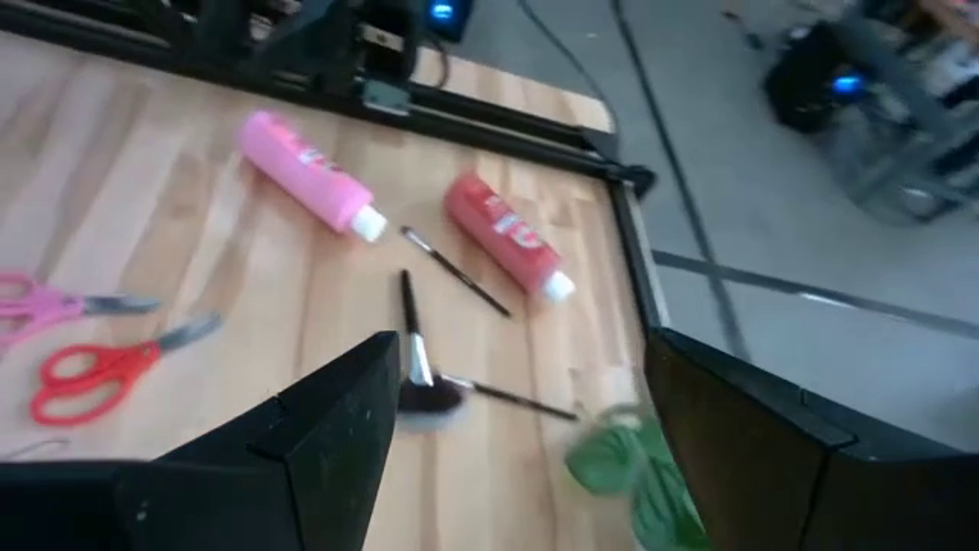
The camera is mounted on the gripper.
(1) How far away from the viewer does the white cap @ [369, 222] sit, in metres? Just the number.
Solution: 0.467
(2) What's the sideways correction so the jaws line up with the white cap @ [369, 222], in metres?
Solution: 0.121 left
(3) Tell me which way, left or right, the TCP should go for the red bottle.
Solution: left
(4) How much more must the gripper move forward for its fingers to be level with the red bottle, in metres? Just the number.
Solution: 0.405
